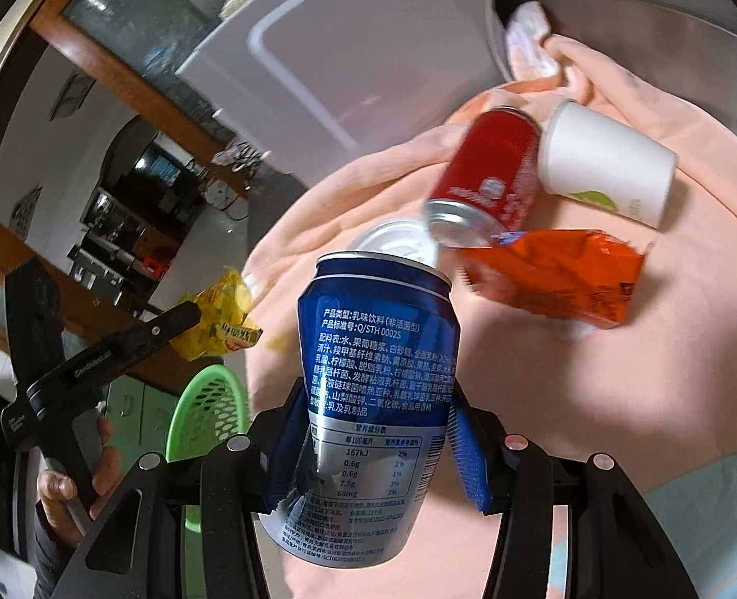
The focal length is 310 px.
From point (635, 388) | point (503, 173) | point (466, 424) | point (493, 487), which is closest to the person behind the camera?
point (493, 487)

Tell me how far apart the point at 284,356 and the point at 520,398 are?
8.29 inches

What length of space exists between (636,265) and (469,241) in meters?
0.101

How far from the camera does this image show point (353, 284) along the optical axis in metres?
0.092

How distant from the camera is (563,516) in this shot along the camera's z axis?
0.104 m

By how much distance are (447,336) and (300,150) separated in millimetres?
257

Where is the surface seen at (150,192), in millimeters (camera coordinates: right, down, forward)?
(-3831, -1887, 4271)

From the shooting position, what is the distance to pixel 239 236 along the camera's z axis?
2.870 m

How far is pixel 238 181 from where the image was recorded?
97.2cm

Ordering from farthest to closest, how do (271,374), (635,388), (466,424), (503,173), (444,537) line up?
(271,374), (503,173), (444,537), (635,388), (466,424)

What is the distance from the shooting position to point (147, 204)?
4255 millimetres

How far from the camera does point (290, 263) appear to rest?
1.167 feet

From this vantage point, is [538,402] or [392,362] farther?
[538,402]

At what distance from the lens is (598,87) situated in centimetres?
16.9

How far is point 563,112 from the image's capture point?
0.141m

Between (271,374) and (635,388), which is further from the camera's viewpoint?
(271,374)

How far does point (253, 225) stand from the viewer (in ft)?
1.777

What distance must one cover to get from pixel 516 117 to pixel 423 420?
0.206m

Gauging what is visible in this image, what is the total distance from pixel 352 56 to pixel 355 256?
24.3 centimetres

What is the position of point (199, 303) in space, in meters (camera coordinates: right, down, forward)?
(-0.127, 0.003, 0.212)

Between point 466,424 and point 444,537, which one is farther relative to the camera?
point 444,537

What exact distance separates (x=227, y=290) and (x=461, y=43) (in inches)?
12.89

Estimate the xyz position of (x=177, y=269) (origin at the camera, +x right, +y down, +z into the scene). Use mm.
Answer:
(-2795, -450, 3957)
